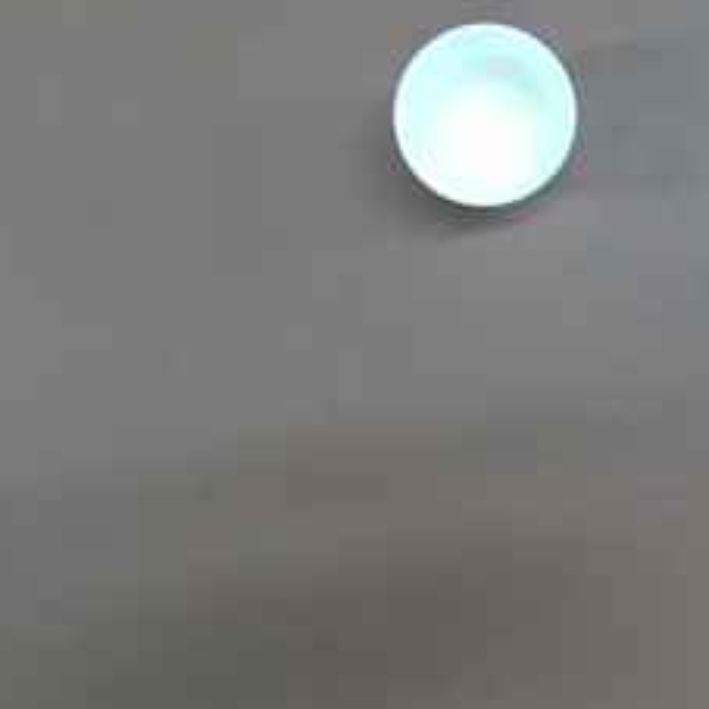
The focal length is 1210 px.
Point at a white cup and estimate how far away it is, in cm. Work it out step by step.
Location: (482, 114)
Opposite edges: (395, 114), (576, 114)
Apparent span = 576 − 395 = 181 px
Actual span ≈ 8.3 cm
Distance from the camera = focal length × actual span / apparent span = 1210 × 8.3 / 181 = 55.5 cm
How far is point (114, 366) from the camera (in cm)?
61.5
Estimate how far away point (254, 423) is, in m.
0.611
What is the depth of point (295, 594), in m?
0.613
